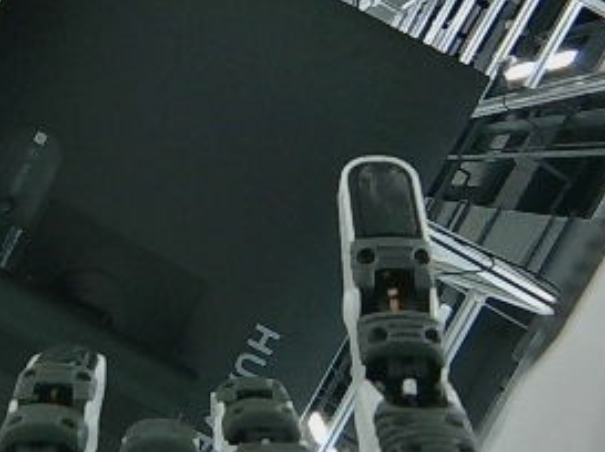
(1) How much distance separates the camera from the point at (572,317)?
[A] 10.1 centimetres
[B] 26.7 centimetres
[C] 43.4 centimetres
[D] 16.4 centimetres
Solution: [A]
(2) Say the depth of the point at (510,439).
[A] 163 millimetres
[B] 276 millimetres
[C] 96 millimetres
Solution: [C]
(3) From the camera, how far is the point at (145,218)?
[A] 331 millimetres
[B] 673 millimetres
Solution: [B]
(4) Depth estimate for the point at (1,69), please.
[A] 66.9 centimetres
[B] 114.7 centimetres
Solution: [A]
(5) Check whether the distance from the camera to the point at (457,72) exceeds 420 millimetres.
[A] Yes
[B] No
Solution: [A]
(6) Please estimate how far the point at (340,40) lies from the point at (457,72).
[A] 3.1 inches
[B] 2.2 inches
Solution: [A]
